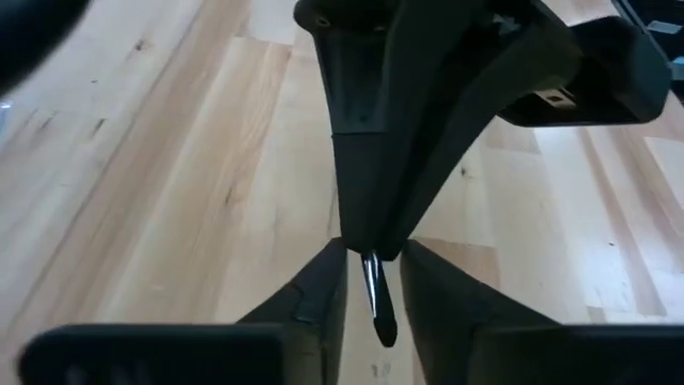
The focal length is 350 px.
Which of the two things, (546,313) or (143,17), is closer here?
(546,313)

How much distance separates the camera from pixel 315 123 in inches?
8.79

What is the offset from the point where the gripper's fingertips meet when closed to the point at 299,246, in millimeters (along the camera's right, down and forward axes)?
(-33, 6, 66)

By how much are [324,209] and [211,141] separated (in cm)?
8.0

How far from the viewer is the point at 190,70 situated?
237 mm

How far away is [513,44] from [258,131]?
0.512 ft

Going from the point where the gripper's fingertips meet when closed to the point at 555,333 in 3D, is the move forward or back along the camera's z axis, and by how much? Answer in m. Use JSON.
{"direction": "back", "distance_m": 0.069}

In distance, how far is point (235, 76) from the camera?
0.239 meters

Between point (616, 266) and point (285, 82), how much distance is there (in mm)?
231

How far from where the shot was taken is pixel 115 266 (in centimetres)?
15.8

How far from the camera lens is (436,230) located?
0.190 meters

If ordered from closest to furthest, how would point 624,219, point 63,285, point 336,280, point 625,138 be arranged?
point 336,280 < point 63,285 < point 624,219 < point 625,138

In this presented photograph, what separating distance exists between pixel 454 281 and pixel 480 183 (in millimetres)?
152

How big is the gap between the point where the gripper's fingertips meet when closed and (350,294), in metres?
0.062

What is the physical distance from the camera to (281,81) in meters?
0.242

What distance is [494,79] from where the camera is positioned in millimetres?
96

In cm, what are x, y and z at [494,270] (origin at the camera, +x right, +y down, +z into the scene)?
(7.9, 3.9, 18.1)

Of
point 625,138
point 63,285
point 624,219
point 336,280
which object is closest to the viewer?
point 336,280

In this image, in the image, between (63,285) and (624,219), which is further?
(624,219)

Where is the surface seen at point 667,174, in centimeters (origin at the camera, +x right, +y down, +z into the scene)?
(22.3, -1.5, 23.7)

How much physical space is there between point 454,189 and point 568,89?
0.089 metres

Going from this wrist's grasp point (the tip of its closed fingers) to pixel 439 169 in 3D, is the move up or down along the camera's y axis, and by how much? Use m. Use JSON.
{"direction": "up", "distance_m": 0.027}

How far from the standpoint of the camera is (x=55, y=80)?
0.216 m

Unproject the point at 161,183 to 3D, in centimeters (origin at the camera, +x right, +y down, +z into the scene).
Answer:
(-9.8, -0.7, 18.5)

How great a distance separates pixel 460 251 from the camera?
18.5 centimetres

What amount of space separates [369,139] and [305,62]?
18.1 cm

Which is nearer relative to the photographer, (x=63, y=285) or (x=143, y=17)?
(x=63, y=285)
